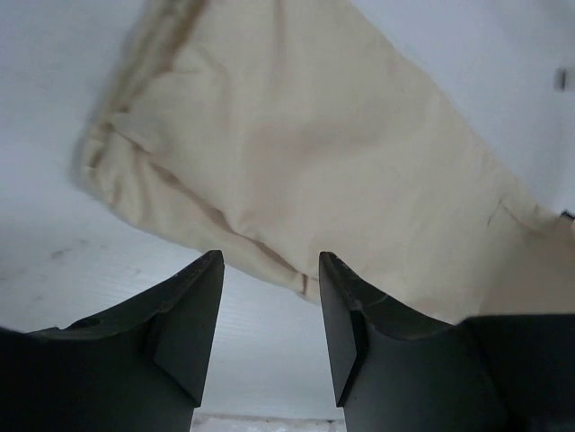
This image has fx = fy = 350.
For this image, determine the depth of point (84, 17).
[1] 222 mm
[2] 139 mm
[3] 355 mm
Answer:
[1]
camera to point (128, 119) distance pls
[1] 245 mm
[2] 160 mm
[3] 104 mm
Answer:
[1]
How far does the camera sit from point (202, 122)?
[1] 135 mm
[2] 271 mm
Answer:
[2]
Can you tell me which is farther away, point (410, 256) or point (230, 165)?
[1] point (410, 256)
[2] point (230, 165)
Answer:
[1]
